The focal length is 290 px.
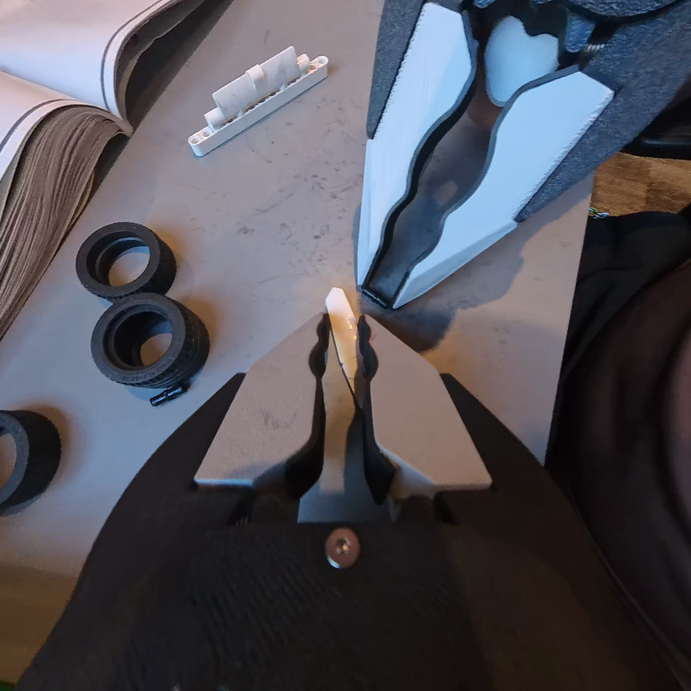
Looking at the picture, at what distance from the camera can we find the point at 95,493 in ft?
0.441

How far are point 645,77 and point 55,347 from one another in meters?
0.256

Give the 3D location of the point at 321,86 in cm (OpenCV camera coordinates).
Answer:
(-1.6, -16.9, 19.0)

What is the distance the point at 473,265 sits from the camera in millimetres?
163

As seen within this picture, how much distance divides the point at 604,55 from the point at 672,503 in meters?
0.219

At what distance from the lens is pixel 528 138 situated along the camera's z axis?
9.8 centimetres

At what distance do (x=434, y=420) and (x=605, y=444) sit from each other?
202 mm

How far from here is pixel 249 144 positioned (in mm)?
179

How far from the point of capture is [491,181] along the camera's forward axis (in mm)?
107

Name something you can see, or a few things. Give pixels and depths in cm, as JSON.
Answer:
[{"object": "small black pin", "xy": [168, 394], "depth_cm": 14.1}, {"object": "white beam assembly", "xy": [261, 101], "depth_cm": 17.7}, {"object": "open instruction book", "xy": [45, 112], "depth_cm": 13.8}]

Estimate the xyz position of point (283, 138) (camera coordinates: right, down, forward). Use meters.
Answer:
(-0.039, -0.129, 0.180)

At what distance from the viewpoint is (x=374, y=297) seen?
154mm

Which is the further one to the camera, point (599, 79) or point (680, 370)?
point (680, 370)

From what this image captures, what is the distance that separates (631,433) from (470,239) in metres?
0.179

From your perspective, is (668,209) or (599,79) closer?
(599,79)

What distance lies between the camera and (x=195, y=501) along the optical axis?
0.198ft

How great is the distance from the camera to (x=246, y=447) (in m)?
0.071

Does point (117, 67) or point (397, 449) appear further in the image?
point (117, 67)
